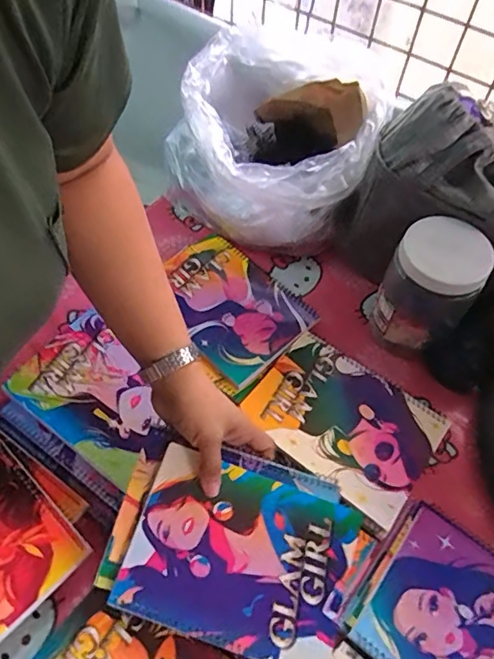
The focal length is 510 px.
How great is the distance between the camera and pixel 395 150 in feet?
1.856

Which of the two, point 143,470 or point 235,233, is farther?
point 235,233

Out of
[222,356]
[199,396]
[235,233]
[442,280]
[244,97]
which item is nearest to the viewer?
[199,396]

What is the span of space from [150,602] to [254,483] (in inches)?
5.39

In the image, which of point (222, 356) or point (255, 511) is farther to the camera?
point (222, 356)

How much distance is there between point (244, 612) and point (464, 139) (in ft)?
1.659

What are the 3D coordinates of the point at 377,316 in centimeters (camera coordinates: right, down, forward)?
(16.3, -1.6, 63.5)

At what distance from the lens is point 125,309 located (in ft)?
1.509

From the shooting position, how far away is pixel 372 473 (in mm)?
544

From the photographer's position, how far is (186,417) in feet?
1.523

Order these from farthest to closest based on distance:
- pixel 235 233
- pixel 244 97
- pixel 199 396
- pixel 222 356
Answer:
pixel 244 97, pixel 235 233, pixel 222 356, pixel 199 396

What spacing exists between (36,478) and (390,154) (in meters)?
0.515

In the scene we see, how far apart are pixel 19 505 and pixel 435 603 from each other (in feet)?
1.361

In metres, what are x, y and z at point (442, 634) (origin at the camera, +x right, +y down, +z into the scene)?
(0.181, 0.282, 0.473)

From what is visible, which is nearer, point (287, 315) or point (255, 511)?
point (255, 511)

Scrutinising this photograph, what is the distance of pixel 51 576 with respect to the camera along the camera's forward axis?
1.572ft

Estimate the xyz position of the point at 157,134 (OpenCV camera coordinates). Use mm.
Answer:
(-151, -330, 863)

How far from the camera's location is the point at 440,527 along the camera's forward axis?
0.527 m

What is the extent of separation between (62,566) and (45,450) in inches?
4.83

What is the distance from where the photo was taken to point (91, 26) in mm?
277

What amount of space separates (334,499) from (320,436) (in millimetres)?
79

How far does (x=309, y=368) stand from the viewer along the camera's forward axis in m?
0.609

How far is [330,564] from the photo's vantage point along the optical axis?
18.79 inches
